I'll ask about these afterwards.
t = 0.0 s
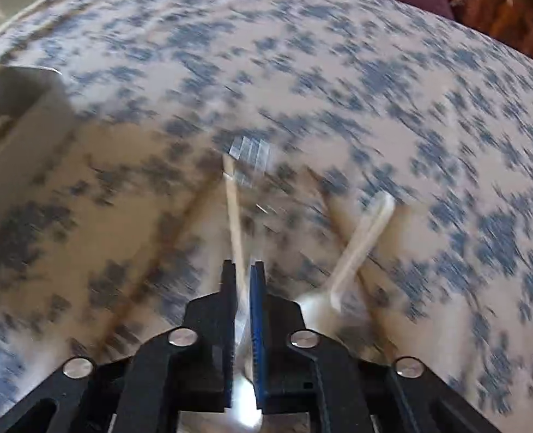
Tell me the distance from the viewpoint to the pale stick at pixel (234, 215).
approximately 22.6 centimetres
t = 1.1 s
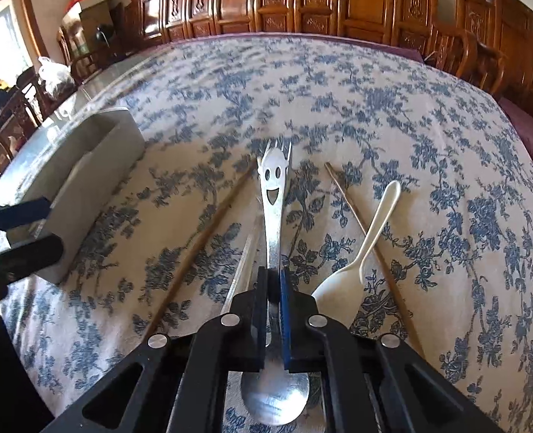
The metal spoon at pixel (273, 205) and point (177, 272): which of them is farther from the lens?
point (177, 272)
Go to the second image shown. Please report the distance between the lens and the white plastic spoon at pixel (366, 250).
approximately 14.8 centimetres
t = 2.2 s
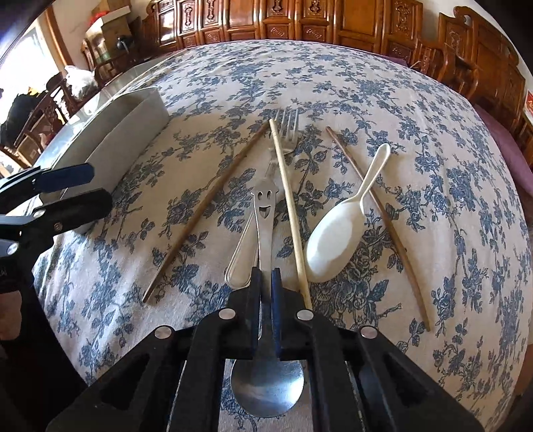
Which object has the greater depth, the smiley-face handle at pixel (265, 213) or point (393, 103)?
point (393, 103)
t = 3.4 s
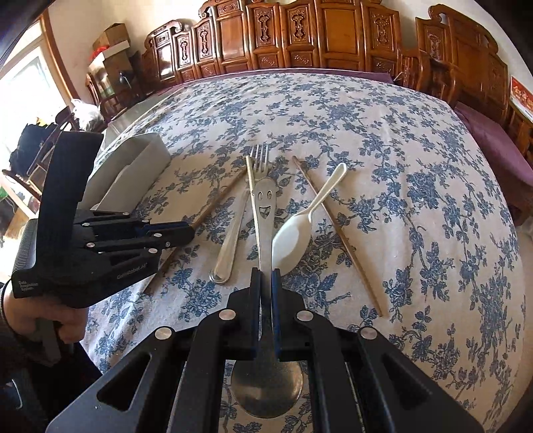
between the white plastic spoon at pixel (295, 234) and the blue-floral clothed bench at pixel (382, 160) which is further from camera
the blue-floral clothed bench
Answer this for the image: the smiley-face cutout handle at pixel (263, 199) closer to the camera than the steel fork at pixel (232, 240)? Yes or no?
yes
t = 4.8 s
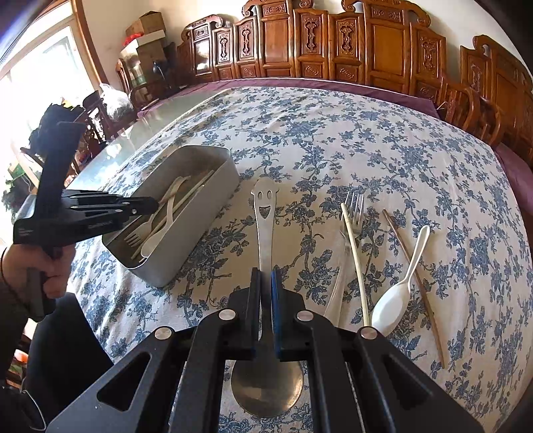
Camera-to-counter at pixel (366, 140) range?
approximately 33.3 centimetres
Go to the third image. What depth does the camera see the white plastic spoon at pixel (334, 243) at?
approximately 12.3 centimetres
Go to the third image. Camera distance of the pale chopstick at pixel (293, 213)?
approximately 14.4 centimetres
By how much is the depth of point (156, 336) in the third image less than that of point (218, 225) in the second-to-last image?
15.4 centimetres
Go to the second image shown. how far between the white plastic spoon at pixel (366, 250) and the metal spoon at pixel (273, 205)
approximately 7.1 centimetres
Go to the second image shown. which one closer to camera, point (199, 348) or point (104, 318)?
point (199, 348)
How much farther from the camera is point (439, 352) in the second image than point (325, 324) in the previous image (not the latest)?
3.4 centimetres
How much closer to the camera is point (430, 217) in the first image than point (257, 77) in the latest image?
95.9 centimetres
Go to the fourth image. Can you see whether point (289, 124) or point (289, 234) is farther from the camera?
point (289, 124)
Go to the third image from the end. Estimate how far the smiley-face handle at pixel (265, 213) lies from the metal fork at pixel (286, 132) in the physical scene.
approximately 10.6 centimetres
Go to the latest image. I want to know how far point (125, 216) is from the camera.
approximately 16.3 centimetres
